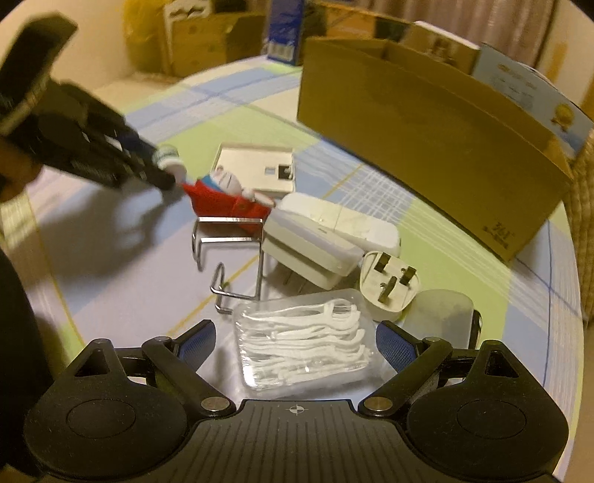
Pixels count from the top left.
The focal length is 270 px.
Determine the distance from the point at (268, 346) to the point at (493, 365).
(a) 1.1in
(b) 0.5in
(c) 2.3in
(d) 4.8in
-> (d) 4.8in
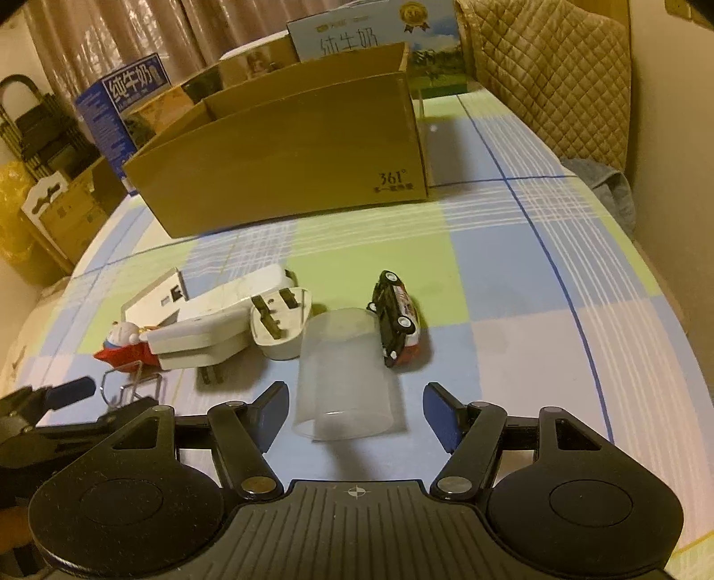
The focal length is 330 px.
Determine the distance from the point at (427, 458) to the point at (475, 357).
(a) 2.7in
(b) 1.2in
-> (a) 2.7in
